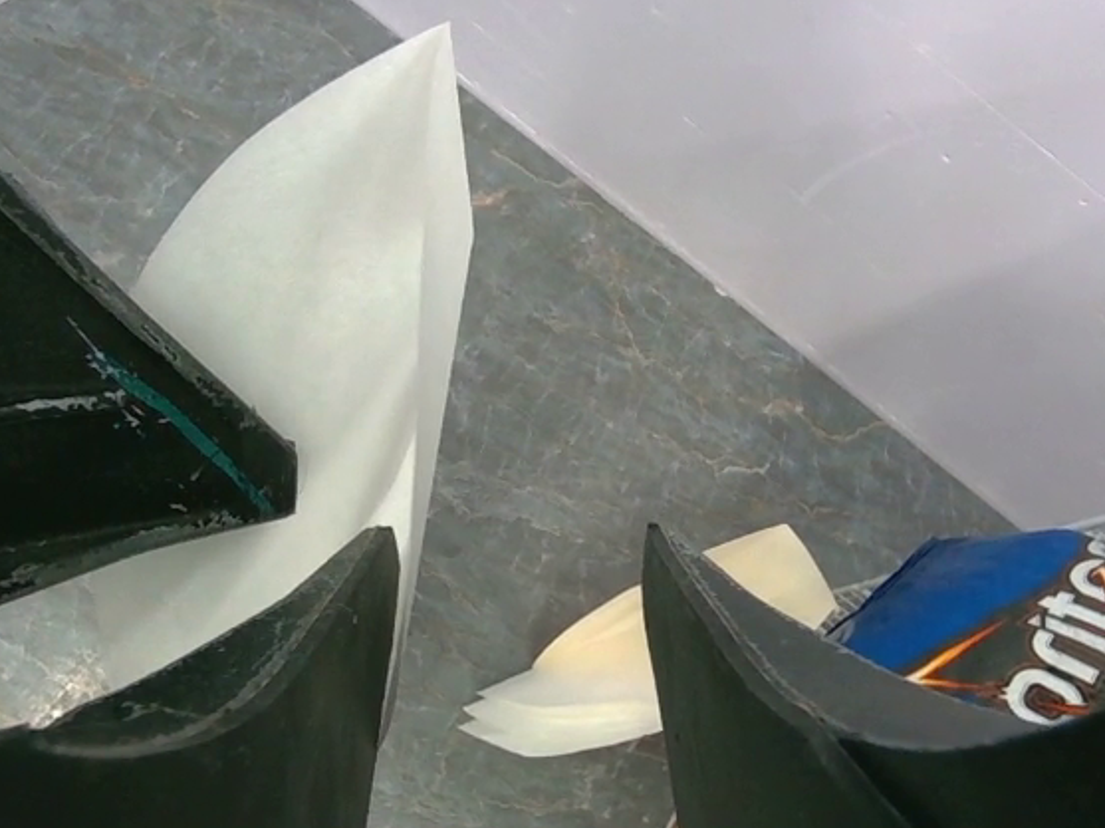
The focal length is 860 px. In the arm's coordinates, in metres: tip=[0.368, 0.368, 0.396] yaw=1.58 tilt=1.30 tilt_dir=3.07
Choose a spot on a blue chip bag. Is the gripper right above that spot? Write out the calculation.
Blue chip bag: at (1014, 622)
Going straight down, the gripper lands at: (339, 734)
Offset right in the image ~ 0.238 m
Offset up in the image ~ 0.024 m
Image right, in the arm's axes = (cos(yaw), sin(yaw)) = (cos(1.58), sin(1.58)) = (-0.009, 1.000)
Image up, in the arm's axes = (-sin(yaw), cos(yaw)) = (-1.000, -0.009)
Move = offset right * image right + offset up * image up = 0.238 * (-0.009, 1.000) + 0.024 * (-1.000, -0.009) = (-0.026, 0.238) m
New position = tip + move = (0.368, 0.368) + (-0.026, 0.238) = (0.342, 0.606) m
Distance to move = sqrt((-0.026)**2 + 0.238**2) = 0.239 m
Lined up (within 0.02 m)? 0.239 >= 0.02, so no
